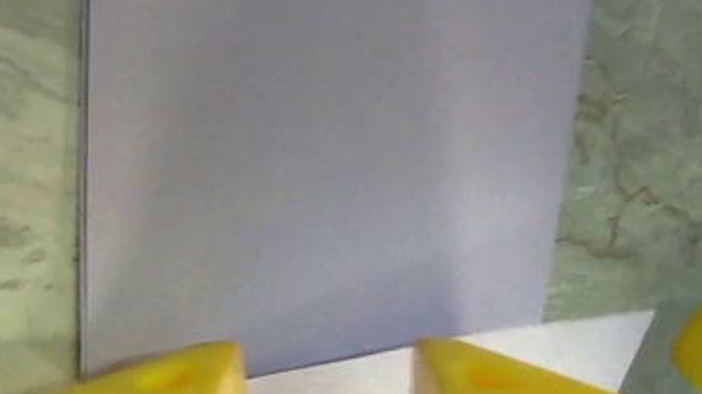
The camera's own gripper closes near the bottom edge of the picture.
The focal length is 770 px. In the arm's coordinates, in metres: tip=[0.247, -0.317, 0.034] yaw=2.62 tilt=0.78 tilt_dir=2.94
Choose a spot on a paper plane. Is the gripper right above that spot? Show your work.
Paper plane: at (344, 16)
Going straight down, the gripper lands at: (228, 322)
Offset right in the picture ≈ 0.021 m
Offset up in the picture ≈ 0.042 m
Picture right, in the arm's axes = (cos(yaw), sin(yaw)) = (cos(2.62), sin(2.62)) = (-0.867, 0.498)
Picture up, in the arm's axes = (-sin(yaw), cos(yaw)) = (-0.498, -0.867)
Move = offset right × picture right + offset up × picture up = 0.021 × (-0.867, 0.498) + 0.042 × (-0.498, -0.867) = (-0.039, -0.026) m
Target = tip + move = (0.247, -0.317) + (-0.039, -0.026) = (0.208, -0.343) m
Distance to move = √((-0.039)² + (-0.026)²) = 0.047 m
Lined up (within 0.02 m)? 0.047 ≥ 0.02, so no
